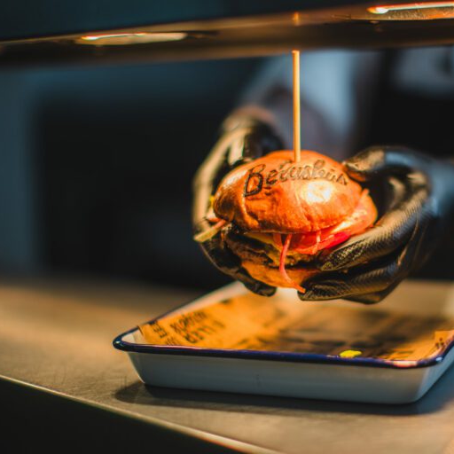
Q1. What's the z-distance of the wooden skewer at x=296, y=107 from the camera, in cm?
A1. Approx. 71.0 centimetres

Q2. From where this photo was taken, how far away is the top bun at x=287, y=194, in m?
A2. Approx. 0.707 metres

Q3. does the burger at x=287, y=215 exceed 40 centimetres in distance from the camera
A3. Yes

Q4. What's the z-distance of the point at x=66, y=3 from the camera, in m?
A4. Approx. 0.695 metres

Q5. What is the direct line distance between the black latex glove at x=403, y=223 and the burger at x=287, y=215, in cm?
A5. Approx. 8.1 centimetres

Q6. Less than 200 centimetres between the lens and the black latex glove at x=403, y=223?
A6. Yes

